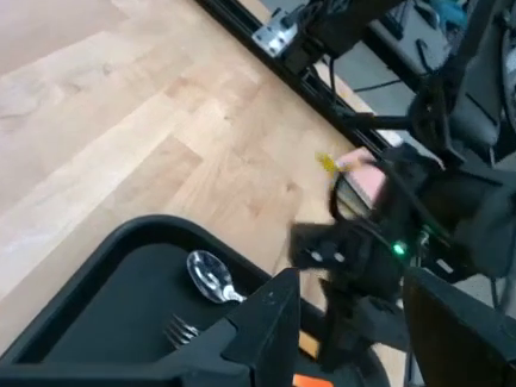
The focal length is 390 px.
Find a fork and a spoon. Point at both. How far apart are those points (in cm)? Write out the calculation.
Fork: pixel (180, 332), depth ≈ 34.9 cm
Spoon: pixel (207, 269), depth ≈ 38.6 cm
Offset in the image plane ≈ 5.4 cm
Depth offset = 38.6 - 34.9 = 3.7 cm
Distance = √(offset in the image plane² + depth offset²) = √(5.4² + 3.7²) = 6.5 cm
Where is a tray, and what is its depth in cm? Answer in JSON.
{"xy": [98, 325], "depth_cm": 30.9}
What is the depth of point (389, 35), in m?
1.004
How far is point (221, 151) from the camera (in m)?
0.498
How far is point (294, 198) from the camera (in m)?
0.548
